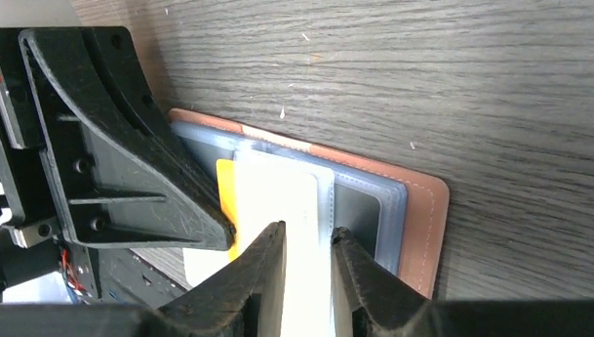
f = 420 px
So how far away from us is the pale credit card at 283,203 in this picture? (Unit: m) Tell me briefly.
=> Somewhere near 0.173 m.
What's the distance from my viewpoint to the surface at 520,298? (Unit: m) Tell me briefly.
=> 0.118 m from the camera.
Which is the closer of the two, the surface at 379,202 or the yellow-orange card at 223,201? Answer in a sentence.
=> It's the surface at 379,202.
